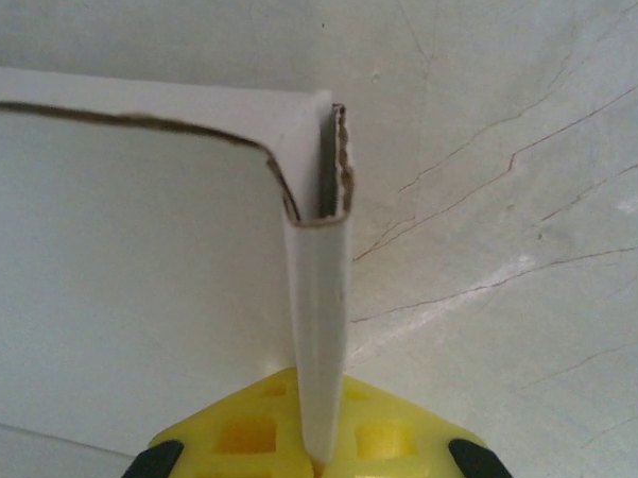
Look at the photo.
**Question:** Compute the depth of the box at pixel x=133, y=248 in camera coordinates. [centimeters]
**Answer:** The depth of the box at pixel x=133, y=248 is 11.1 cm.

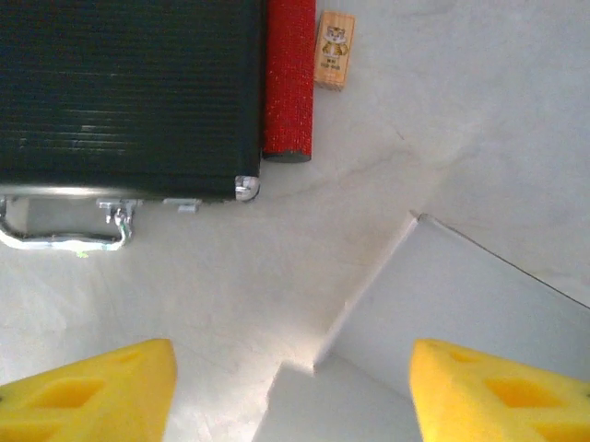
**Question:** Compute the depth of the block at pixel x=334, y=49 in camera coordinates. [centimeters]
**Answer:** The depth of the block at pixel x=334, y=49 is 29.4 cm.

